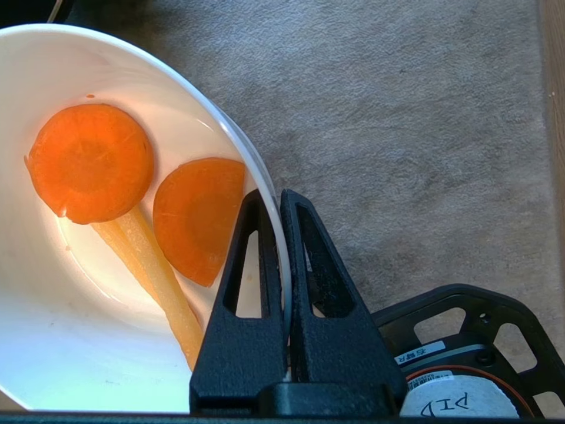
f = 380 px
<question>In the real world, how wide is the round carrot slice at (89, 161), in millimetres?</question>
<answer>The breadth of the round carrot slice at (89, 161) is about 43 mm.</answer>
